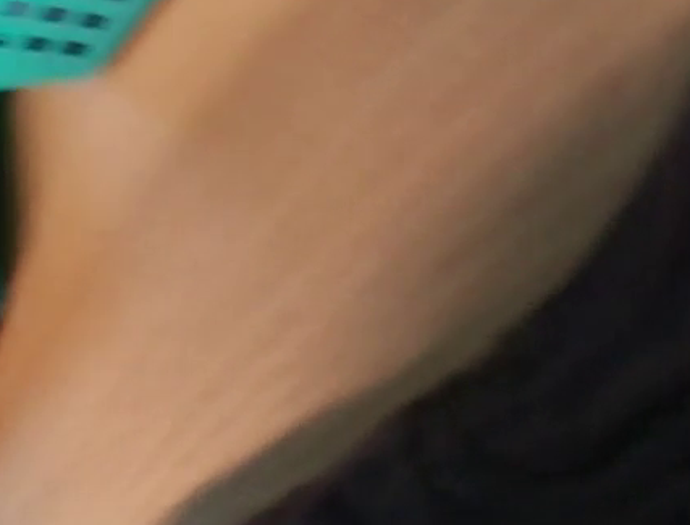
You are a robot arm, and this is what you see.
depth at the spot at 341,440 = 12.6 cm
the spot at 498,349 vs the spot at 257,382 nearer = the spot at 498,349
depth order the spot at 76,380 vs the spot at 427,107 - farther = the spot at 76,380
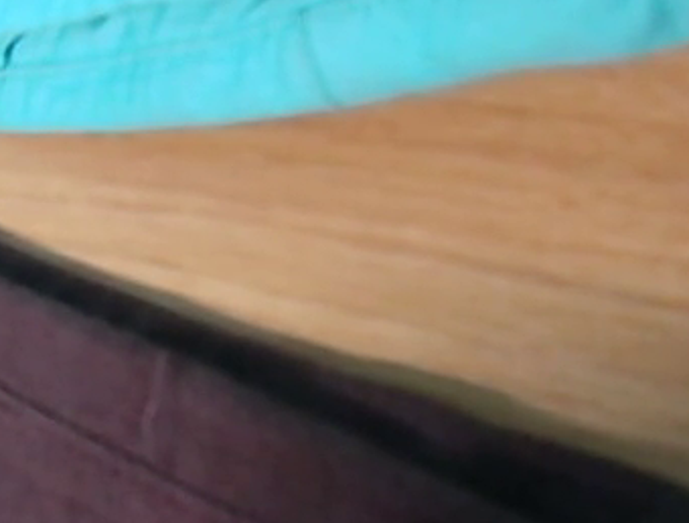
depth at the spot at 479,59 = 10.5 cm
the spot at 582,376 vs the spot at 215,187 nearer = the spot at 582,376
depth order the spot at 197,21 vs the spot at 631,132 - farther = the spot at 197,21
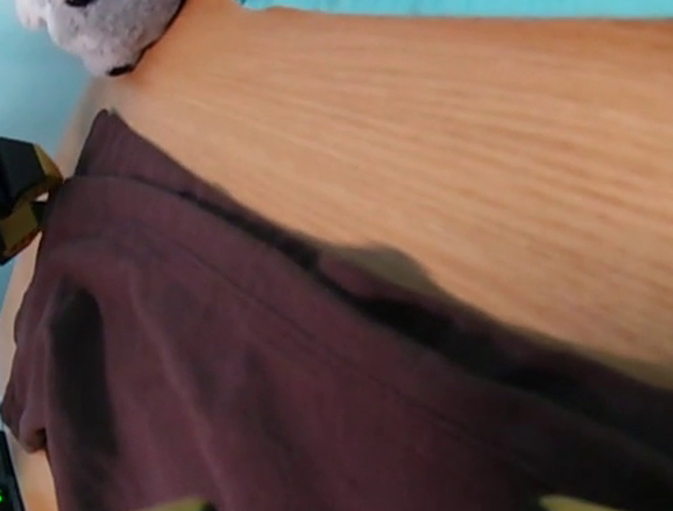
depth at the spot at 670,491 = 9.0 cm
the spot at 8,462 vs the spot at 651,2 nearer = the spot at 651,2
depth order the spot at 553,211 vs the spot at 154,401 - farther = the spot at 154,401
